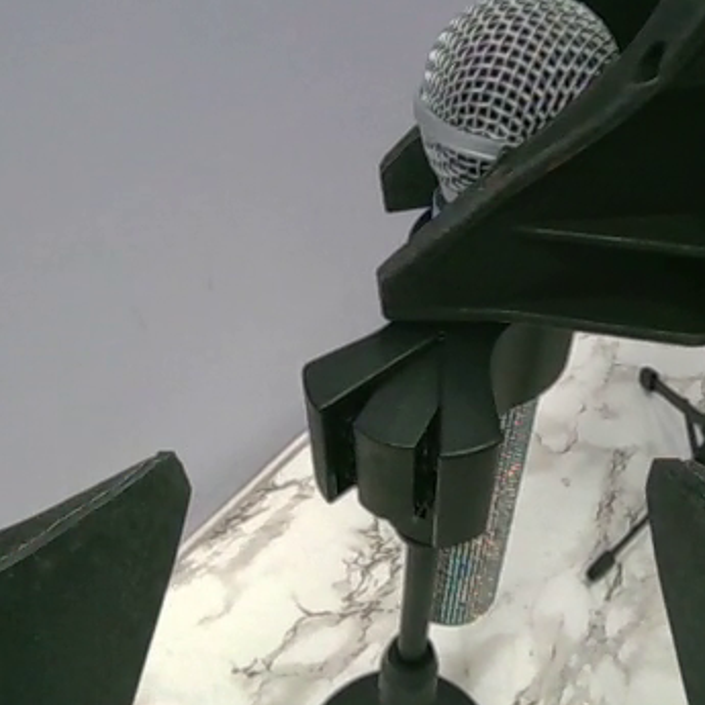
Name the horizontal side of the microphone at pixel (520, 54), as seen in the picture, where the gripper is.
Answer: left
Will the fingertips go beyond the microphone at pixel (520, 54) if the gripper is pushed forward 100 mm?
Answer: yes
